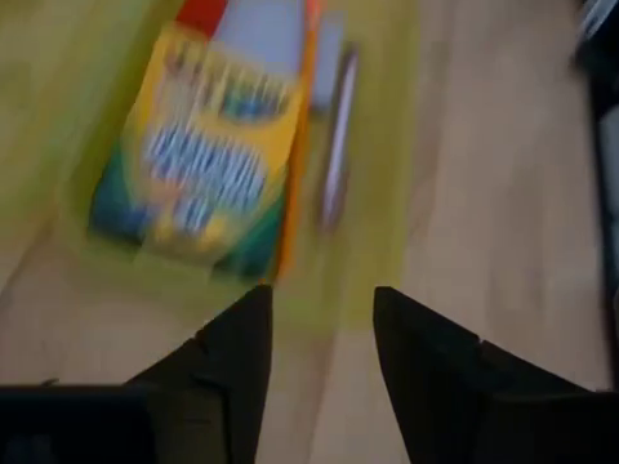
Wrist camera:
approach-axis distance from the jaw tips to the purple pen seen at x=334, y=135: 16 centimeters
required lateral move for the purple pen seen at x=334, y=135: right
